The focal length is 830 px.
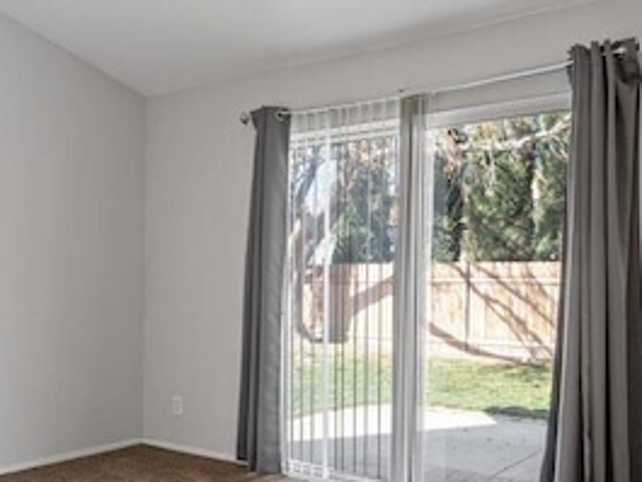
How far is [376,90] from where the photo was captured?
4408 millimetres

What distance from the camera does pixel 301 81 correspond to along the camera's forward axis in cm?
472

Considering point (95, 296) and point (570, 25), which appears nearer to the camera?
point (570, 25)

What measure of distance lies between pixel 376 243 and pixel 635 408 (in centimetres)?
151

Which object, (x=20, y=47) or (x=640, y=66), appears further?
(x=20, y=47)

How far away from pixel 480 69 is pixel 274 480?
2.38m

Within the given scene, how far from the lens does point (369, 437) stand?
4.31m

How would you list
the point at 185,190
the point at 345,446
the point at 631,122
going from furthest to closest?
1. the point at 185,190
2. the point at 345,446
3. the point at 631,122

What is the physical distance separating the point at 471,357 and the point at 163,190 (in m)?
2.34

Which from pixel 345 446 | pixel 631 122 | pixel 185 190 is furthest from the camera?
pixel 185 190

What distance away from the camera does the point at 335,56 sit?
4.57m

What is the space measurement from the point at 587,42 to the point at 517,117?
46 cm

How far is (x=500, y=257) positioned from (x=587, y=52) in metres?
0.99

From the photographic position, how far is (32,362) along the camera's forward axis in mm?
4668

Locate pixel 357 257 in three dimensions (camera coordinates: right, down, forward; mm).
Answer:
(187, 95, 4406)

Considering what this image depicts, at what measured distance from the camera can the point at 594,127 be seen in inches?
139

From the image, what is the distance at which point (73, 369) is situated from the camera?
16.1 feet

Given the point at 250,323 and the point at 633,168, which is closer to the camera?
the point at 633,168

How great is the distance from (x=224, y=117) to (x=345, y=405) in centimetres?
189

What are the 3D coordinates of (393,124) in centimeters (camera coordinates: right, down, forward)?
(37, -59, 434)

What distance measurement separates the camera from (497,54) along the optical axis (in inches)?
156

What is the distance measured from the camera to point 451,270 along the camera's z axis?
4126mm

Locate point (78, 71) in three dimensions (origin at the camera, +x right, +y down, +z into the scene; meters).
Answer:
(-1.47, -1.02, 5.01)
